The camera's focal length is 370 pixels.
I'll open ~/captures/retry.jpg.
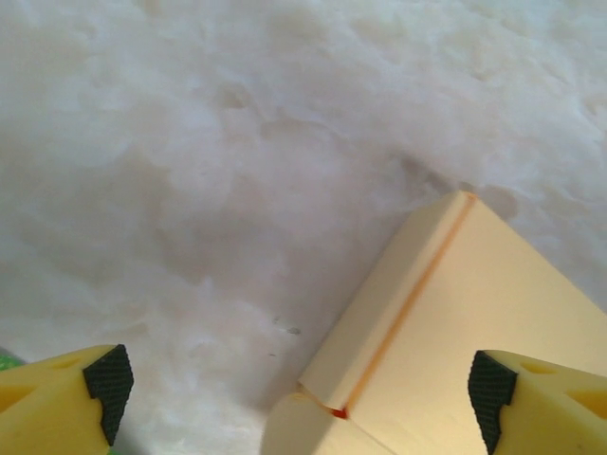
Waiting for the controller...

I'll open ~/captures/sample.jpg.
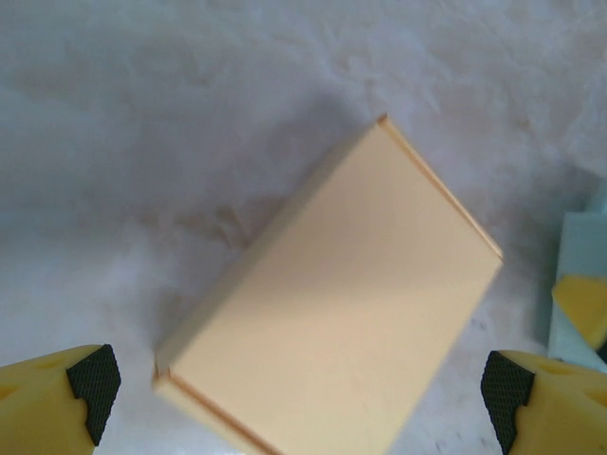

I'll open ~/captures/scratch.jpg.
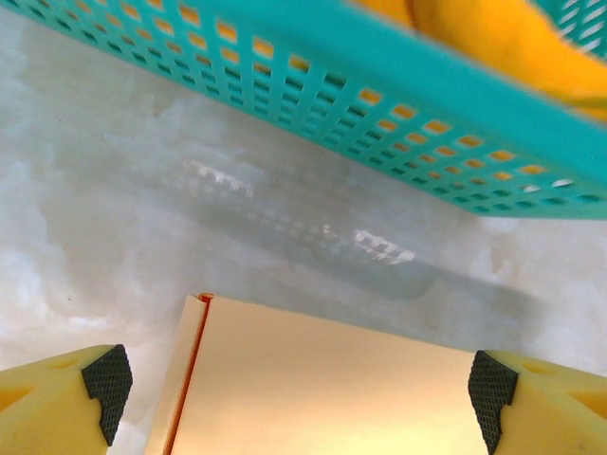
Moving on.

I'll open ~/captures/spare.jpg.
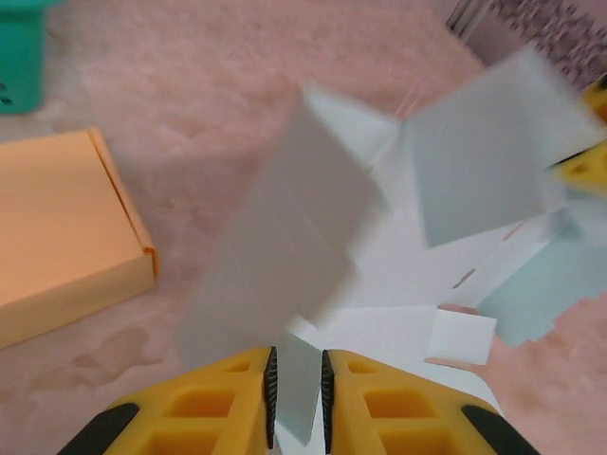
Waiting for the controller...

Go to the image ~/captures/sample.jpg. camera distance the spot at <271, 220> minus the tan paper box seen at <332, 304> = 1.4 inches
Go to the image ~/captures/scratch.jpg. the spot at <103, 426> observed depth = 3.3 inches
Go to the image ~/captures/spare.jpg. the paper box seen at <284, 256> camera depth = 4.1 inches
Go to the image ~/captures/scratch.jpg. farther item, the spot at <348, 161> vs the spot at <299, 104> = the spot at <348, 161>
